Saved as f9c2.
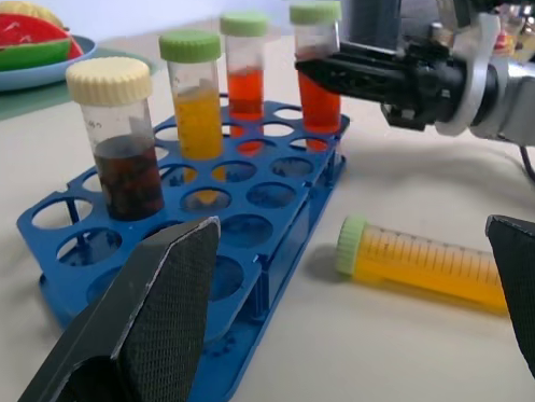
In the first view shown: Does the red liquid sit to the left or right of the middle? left
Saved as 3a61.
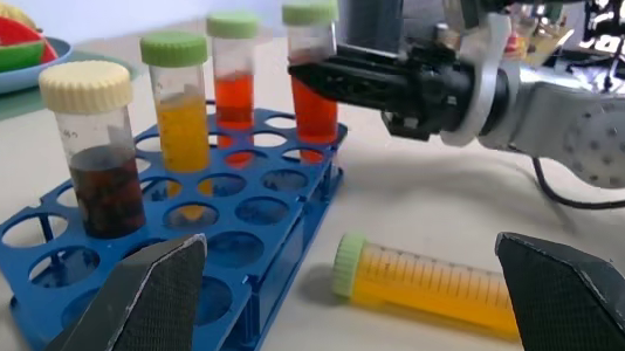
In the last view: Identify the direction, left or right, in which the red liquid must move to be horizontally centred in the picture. right
